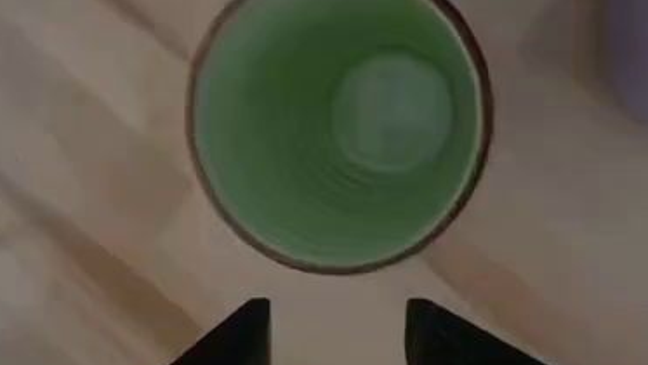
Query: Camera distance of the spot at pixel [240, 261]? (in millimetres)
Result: Roughly 293 millimetres.
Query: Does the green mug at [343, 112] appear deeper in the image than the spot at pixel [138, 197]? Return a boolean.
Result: False
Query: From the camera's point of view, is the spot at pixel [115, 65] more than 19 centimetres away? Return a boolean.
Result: True
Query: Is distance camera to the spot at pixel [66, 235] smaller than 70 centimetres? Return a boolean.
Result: True
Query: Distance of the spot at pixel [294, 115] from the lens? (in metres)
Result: Estimated at 0.227 metres.
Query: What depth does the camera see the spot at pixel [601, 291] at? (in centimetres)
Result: 24.3 centimetres or so.
